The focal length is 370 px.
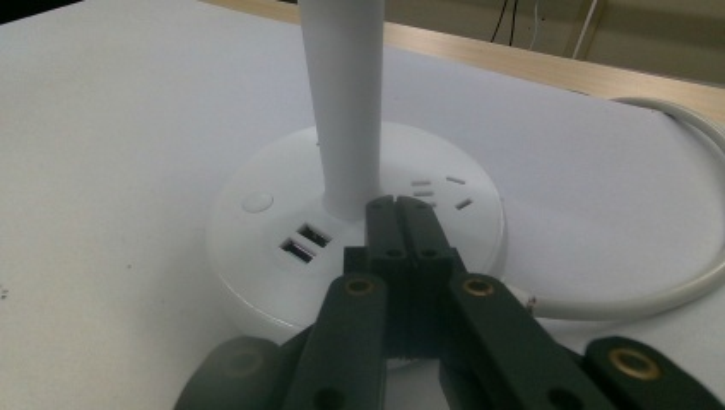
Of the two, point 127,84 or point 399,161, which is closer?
point 399,161

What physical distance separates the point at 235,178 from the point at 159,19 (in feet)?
1.098

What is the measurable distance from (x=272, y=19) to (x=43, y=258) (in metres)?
0.299

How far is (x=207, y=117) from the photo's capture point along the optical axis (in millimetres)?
248

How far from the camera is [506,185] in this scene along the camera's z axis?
0.191 metres

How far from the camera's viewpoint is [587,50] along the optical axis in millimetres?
1172

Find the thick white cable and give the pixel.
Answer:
[683,292]

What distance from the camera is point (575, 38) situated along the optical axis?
1168mm

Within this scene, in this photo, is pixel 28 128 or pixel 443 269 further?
pixel 28 128

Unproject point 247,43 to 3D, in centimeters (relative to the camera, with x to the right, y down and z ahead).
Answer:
(-10.3, -14.5, 33.4)

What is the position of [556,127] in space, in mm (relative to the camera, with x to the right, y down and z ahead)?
(118, -47, 225)

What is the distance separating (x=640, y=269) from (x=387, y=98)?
174mm

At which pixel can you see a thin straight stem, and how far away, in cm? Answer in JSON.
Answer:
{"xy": [346, 103], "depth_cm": 10.6}

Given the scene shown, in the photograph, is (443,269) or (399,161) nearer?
(443,269)

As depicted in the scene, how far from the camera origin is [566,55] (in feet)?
3.960

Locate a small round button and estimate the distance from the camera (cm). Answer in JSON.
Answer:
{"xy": [257, 202], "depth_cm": 14.5}

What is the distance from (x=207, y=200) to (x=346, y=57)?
0.411ft

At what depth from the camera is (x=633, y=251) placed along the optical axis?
6.26 inches

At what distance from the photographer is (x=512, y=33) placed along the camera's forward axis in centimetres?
121.8

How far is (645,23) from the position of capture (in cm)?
105.9
